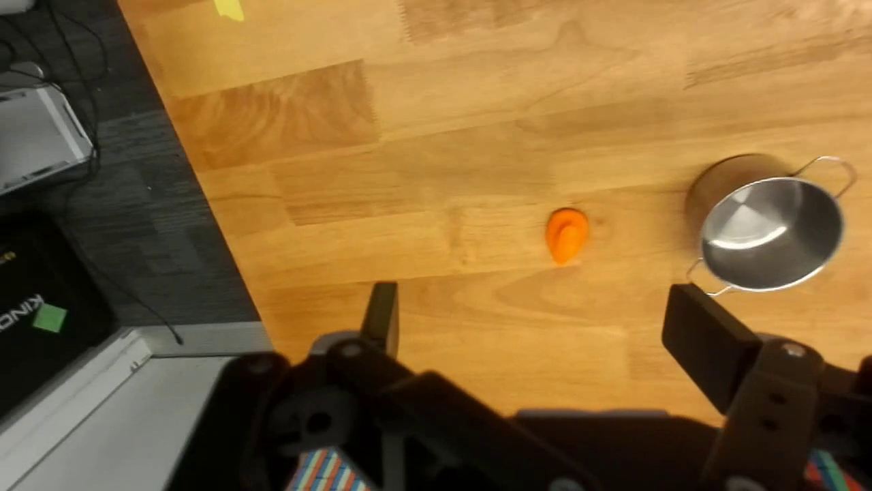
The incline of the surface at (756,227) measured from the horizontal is 3°.
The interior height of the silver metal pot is 2.3 inches.
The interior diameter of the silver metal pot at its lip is 3.6 inches.
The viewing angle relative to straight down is 32°.
